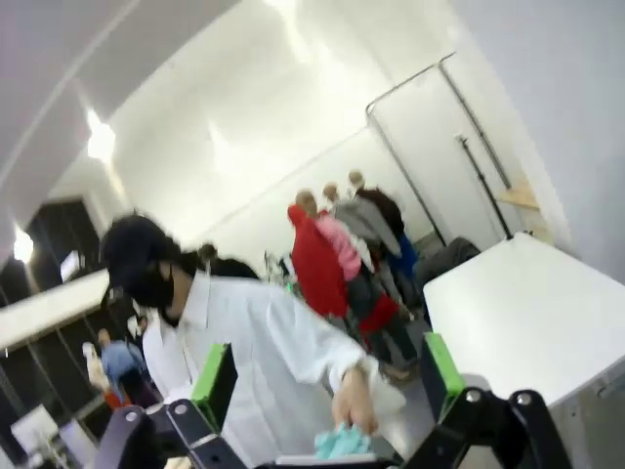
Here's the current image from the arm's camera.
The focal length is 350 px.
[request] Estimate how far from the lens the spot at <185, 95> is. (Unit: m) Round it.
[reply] 5.7 metres
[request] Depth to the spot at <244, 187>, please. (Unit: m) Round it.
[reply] 5.9 metres
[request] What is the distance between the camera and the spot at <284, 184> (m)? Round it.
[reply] 5.9 metres
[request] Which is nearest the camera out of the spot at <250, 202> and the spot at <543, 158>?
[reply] the spot at <543, 158>
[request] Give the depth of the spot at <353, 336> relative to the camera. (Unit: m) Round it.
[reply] 3.2 metres
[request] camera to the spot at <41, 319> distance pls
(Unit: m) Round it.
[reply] 5.1 metres
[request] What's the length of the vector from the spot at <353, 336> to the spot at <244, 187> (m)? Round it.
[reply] 3.6 metres
